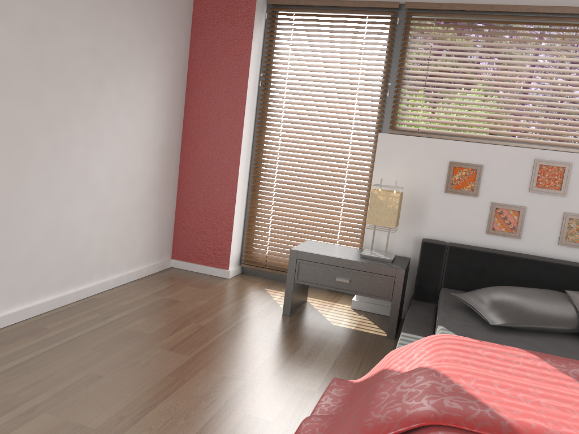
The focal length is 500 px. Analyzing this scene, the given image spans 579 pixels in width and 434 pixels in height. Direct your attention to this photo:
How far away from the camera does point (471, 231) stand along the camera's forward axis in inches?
125

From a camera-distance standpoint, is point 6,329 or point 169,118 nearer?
point 6,329

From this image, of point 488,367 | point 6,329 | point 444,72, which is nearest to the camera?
point 488,367

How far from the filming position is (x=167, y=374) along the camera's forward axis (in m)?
2.19

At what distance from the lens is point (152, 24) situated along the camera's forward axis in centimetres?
327

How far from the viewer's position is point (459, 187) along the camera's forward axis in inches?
125

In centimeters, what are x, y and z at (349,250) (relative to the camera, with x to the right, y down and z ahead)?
(39, 22, 326)

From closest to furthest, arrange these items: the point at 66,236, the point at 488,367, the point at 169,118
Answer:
1. the point at 488,367
2. the point at 66,236
3. the point at 169,118

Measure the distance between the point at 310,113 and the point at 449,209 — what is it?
4.02 ft

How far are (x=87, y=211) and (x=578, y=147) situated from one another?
305 centimetres

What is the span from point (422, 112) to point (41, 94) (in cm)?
239

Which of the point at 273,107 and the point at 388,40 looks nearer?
the point at 388,40

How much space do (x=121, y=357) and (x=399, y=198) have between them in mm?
1756

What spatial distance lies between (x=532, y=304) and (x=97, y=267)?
8.11ft

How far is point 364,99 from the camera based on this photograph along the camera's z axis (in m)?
3.57

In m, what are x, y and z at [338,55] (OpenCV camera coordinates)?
(0.36, -1.18, 3.65)

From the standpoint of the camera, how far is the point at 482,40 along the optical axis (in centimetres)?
335

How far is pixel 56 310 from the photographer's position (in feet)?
9.09

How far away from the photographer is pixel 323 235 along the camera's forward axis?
12.3ft

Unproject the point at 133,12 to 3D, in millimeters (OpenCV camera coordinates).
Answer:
(-956, -1253, 3066)

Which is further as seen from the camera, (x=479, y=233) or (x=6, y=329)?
(x=479, y=233)

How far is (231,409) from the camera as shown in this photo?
1.96 meters

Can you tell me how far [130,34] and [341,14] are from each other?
1497mm
